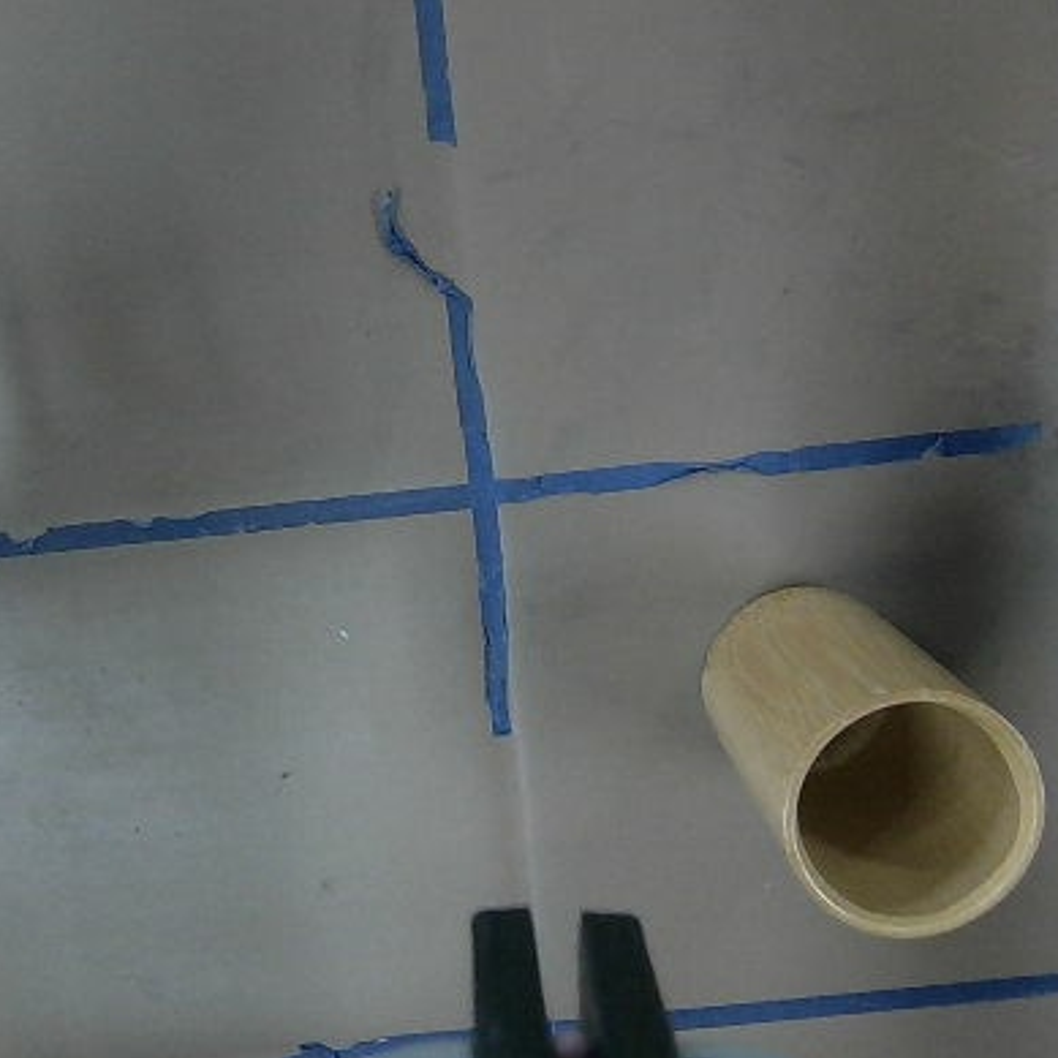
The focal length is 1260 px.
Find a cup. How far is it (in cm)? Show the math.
Location: (896, 787)
Opposite edges: (726, 624), (1001, 899)
Size in pixels = sqrt((1001 - 726)^2 + (899 - 624)^2) = 389 px
Actual size ≈ 14.5 cm
Depth = focal length * actual size / size in pixels = 1260 * 14.5 / 389 = 47.0 cm
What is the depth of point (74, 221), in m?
0.48
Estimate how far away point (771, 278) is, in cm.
48.1
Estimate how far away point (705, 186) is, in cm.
47.5
